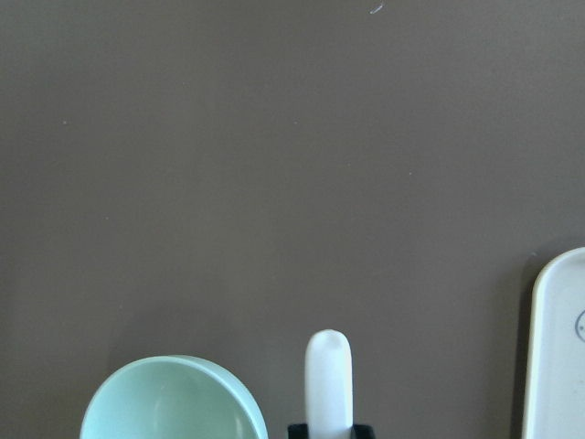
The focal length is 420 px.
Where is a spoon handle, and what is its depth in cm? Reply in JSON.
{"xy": [328, 384], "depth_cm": 15.1}
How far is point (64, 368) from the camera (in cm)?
35.9
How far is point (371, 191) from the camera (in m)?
0.308
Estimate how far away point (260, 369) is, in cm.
32.0
